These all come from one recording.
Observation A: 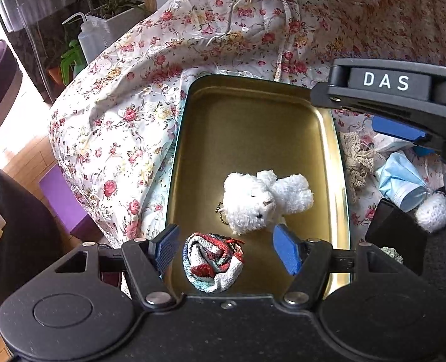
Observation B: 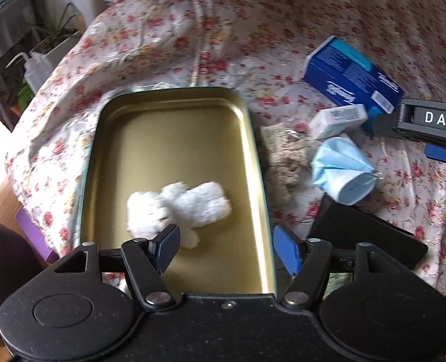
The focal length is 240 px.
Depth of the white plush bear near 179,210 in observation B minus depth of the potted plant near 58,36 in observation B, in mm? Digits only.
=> -175
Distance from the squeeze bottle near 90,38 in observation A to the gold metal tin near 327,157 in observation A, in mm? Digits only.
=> 576
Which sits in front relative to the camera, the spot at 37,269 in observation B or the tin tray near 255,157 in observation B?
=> tin tray near 255,157 in observation B
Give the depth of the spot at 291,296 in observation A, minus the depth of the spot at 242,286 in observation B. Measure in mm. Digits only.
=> -177
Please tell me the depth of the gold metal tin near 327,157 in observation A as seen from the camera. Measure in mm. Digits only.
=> 295
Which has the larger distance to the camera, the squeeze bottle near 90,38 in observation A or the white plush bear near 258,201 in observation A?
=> squeeze bottle
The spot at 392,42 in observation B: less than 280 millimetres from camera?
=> no
